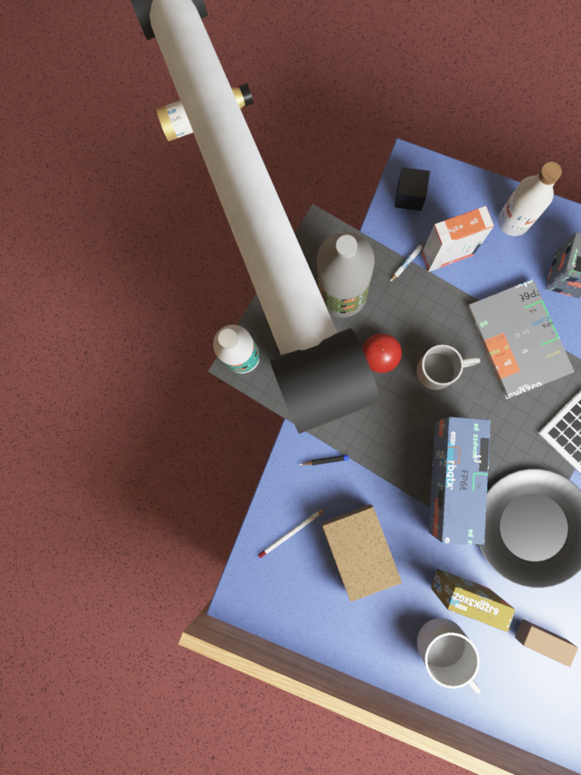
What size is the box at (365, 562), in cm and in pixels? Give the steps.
Real size ≈ 13.7 cm
Endpoints: (347, 513), (376, 592)
Size in the image = √((376 − 347)² + (592 − 513)²) = 84 px
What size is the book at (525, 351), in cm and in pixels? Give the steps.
Real size ≈ 18.1 cm
Endpoints: (500, 292), (540, 385)
Size in the image = √((540 − 500)² + (385 − 292)²) = 101 px
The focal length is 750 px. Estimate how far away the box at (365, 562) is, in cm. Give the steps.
Depth = focal length × real size / size in the image = 750 × 13.7 / 84 = 122.3 cm
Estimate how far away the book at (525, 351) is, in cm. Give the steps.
Depth = focal length × real size / size in the image = 750 × 18.1 / 101 = 134.4 cm
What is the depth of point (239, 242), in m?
0.68
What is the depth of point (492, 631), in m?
1.30
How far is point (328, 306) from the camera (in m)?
1.30
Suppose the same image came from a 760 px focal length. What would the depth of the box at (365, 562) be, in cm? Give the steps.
Depth = focal length × real size / size in the image = 760 × 13.7 / 84 = 124.0 cm
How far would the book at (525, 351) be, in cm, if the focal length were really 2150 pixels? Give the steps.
Depth = focal length × real size / size in the image = 2150 × 18.1 / 101 = 385.3 cm
